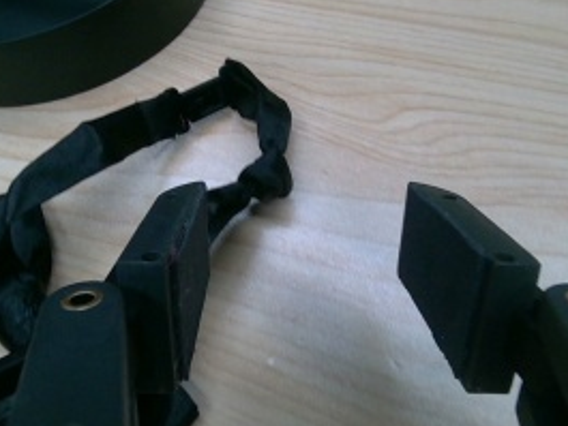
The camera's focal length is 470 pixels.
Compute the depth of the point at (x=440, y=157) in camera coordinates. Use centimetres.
15.5 centimetres
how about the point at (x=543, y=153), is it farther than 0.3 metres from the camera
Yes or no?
no
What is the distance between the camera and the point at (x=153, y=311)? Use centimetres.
7.4 centimetres
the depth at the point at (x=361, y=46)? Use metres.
0.181 metres
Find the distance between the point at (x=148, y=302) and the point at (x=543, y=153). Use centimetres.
13.8 centimetres
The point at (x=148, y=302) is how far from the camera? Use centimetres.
7.3 centimetres
